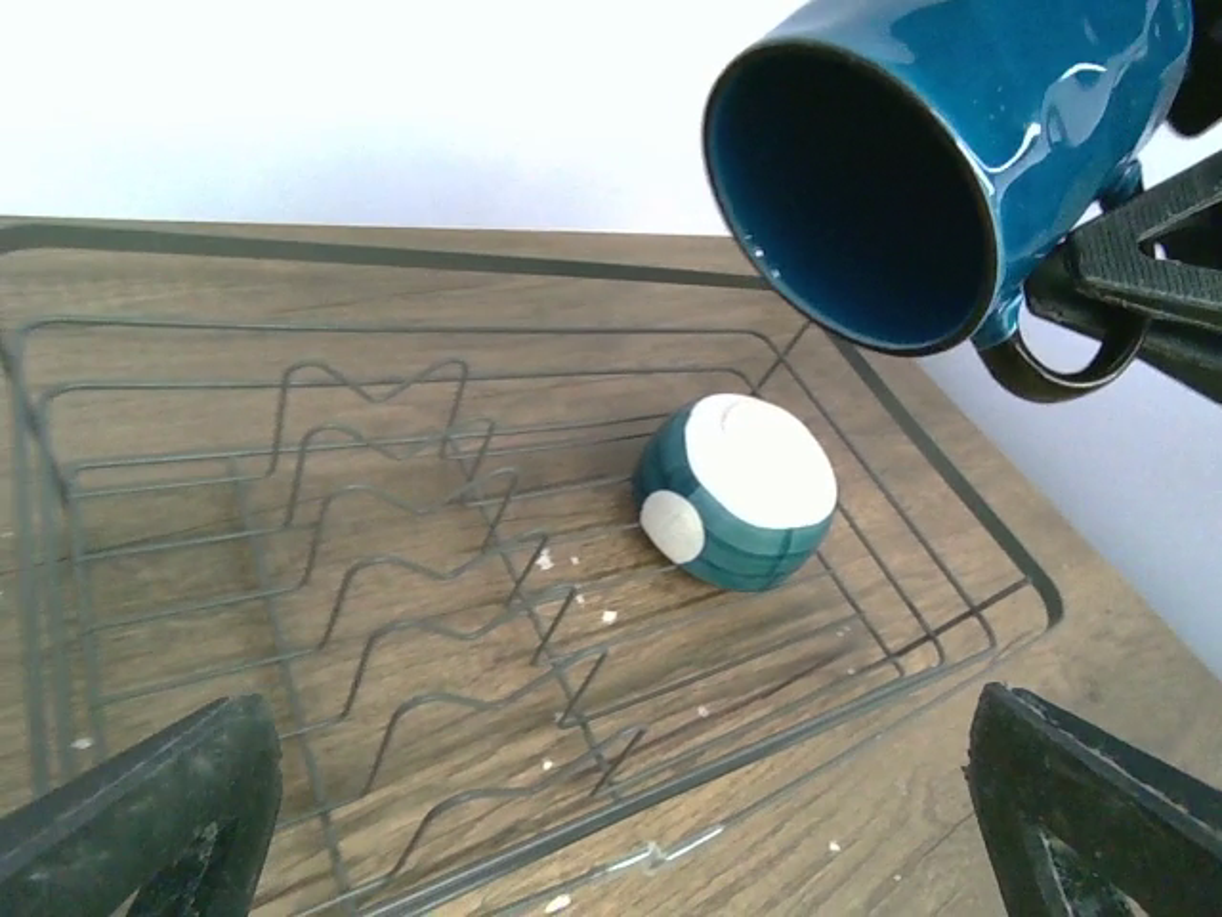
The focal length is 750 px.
1. If someone looks at this photo as it is, which side, right or left, should they search for the mug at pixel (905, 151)? Return JSON.
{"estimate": "right"}
2. Would the mug be cut away before the middle if you cropped the photo bit by bit from its left side? Return JSON.
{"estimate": "no"}
